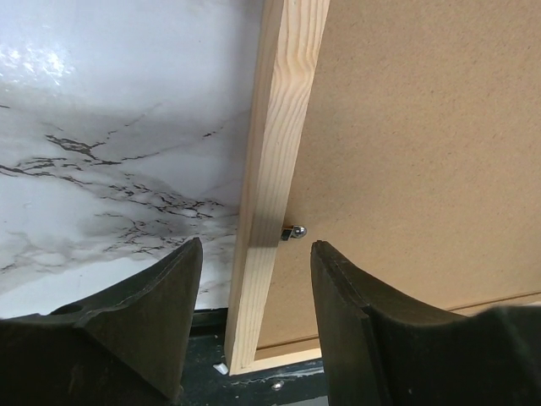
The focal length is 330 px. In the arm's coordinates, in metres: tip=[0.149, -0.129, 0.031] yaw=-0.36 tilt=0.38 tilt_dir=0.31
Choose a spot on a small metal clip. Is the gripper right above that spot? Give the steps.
Small metal clip: pixel (296, 232)
Spot straight below the gripper: (257, 247)
Offset right in the image ≈ 0.023 m
Offset up in the image ≈ -0.008 m (measured in the arm's xy plane; from this camera angle, the point appears above the landing spot)
Image right, in the arm's axes = (cos(yaw), sin(yaw)) = (cos(-0.36), sin(-0.36)) = (0.936, -0.352)
Image up, in the arm's axes = (-sin(yaw), cos(yaw)) = (0.352, 0.936)
Move = offset right · image right + offset up · image up = 0.023 · (0.936, -0.352) + (-0.008) · (0.352, 0.936) = (0.019, -0.016) m
New position = tip + move = (0.149, -0.129) + (0.019, -0.016) = (0.168, -0.145) m
Length of the move = √(0.019² + (-0.016)²) = 0.025 m
Lined up (within 0.02 m)? 0.025 ≥ 0.02, so no
